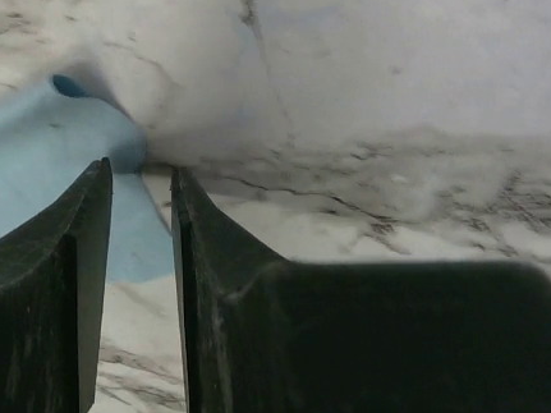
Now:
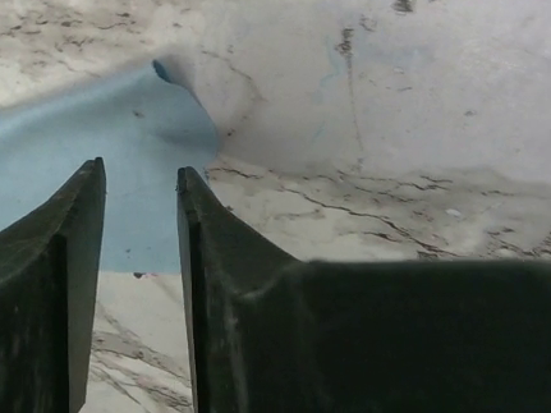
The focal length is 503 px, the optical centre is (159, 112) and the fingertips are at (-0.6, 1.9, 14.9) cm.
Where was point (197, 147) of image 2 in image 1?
[124, 148]
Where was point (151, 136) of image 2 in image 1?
[75, 144]
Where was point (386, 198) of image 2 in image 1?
[328, 173]
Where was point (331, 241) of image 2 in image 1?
[281, 224]
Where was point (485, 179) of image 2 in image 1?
[425, 139]
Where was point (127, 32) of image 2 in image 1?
[23, 34]
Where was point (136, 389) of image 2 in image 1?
[122, 391]
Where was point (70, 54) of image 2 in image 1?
out of view
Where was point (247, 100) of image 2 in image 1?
[161, 88]
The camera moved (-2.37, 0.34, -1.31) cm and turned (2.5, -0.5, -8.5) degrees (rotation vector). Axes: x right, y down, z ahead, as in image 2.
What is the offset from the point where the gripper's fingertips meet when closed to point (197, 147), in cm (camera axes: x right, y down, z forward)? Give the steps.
In image 1: (124, 148)
Lens distortion: small
Without the rotation = (124, 148) rotated by (-2.5, 0.5, 8.5) degrees = (122, 165)
Disparity in x = 122 - 197 = -75 px
Pixels from centre = 122 - 159 = -37 px
Depth = (focal length * move right - pixels from centre * move ahead) / disparity = (503 * (-2.37) - (-37) * (-1.31)) / (-75) = (-1192.11 - 48.47) / (-75) = -1240.58 / (-75) = 16.5 cm
Right of the camera = (x - centre x) * depth / focal length = (197 - 159) * 16.5 / 503 = 1.2 cm
Down from the camera = (y - centre y) * depth / focal length = (147 - 112) * 16.5 / 503 = 1.1 cm
From the fingertips = (right, down, depth) - fingertips = (1.2, 1.1, 16.5) - (-0.6, 1.9, 14.9) = (1.8, -0.8, 1.6) cm
Between the fingers? no
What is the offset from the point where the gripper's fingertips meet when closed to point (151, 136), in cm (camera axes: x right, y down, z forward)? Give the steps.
In image 1: (75, 144)
Lens distortion: small
Without the rotation = (75, 144) rotated by (-2.5, 0.5, 8.5) degrees = (74, 153)
Disparity in x = 74 - 151 = -77 px
Pixels from centre = 74 - 159 = -85 px
Depth = (focal length * move right - pixels from centre * move ahead) / disparity = (503 * (-2.37) - (-85) * (-1.31)) / (-77) = (-1192.11 - 111.35) / (-77) = -1303.46 / (-77) = 16.9 cm
Right of the camera = (x - centre x) * depth / focal length = (151 - 159) * 16.9 / 503 = -0.3 cm
Down from the camera = (y - centre y) * depth / focal length = (136 - 112) * 16.9 / 503 = 0.8 cm
From the fingertips = (right, down, depth) - fingertips = (-0.3, 0.8, 16.9) - (-0.6, 1.9, 14.9) = (0.3, -1.1, 2.0) cm
Between the fingers? no
